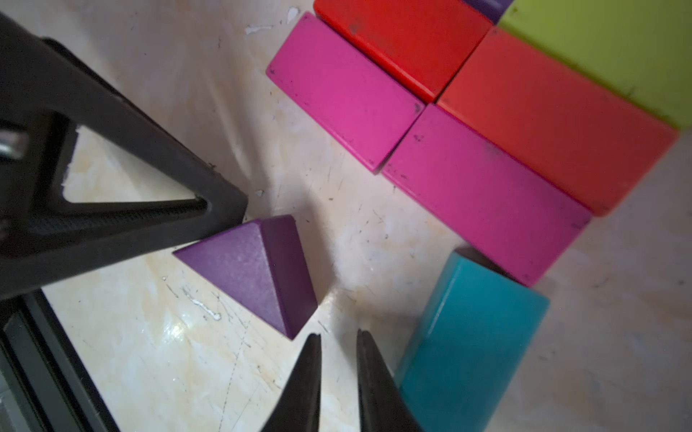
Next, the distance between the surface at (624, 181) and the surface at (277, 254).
It comes to 11.3 centimetres.
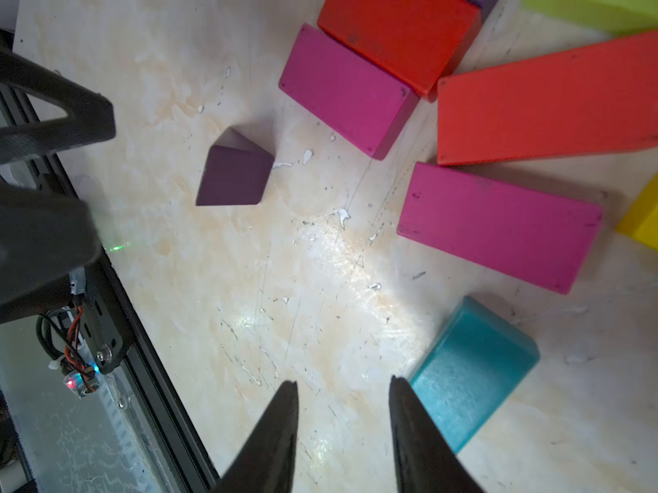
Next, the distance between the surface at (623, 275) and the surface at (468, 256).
It comes to 5.1 centimetres.
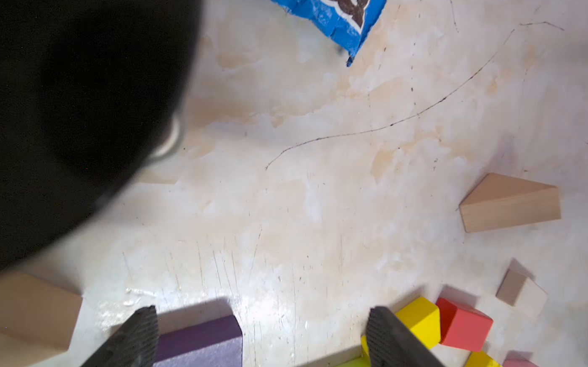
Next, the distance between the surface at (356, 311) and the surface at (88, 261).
It comes to 16.5 centimetres.
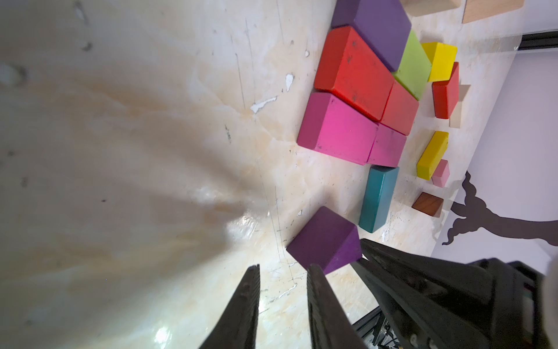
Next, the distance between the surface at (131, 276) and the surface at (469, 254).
It comes to 88.1 centimetres.
